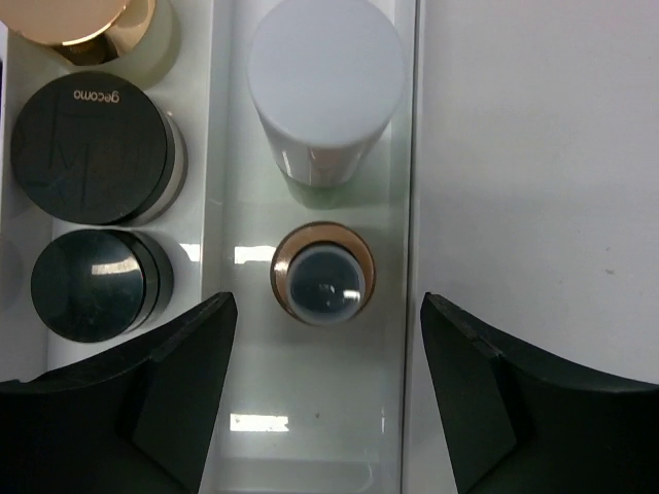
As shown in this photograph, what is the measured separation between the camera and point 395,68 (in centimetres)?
7.7

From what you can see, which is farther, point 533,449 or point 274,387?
point 274,387

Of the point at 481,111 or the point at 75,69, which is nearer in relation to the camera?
the point at 75,69

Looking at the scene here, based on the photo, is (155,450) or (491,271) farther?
(491,271)

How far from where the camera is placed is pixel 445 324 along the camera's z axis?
0.12 metres

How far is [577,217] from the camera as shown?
0.20 m

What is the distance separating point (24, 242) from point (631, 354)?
28.6cm

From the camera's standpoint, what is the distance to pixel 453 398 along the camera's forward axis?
111 millimetres

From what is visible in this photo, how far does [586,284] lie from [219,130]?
191 mm

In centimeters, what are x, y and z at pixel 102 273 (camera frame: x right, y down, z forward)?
(-8.7, 1.1, 15.8)

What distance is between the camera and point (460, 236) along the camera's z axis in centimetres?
19.6

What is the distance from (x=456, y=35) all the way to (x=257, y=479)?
234mm

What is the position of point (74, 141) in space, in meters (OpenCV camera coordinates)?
(-0.101, -0.042, 0.161)

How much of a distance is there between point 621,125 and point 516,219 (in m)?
0.07

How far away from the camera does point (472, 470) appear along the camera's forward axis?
9.7 cm

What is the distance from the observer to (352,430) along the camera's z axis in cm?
19.0

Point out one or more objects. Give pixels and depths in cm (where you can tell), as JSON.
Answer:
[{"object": "white tray", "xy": [387, 226], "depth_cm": 19.2}, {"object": "gold jar", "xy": [88, 21], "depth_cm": 14.5}, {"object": "white-capped pale green bottle", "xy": [327, 87], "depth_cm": 7.6}, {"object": "dark cap", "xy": [323, 273]}]

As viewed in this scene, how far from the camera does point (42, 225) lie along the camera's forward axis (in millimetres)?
179
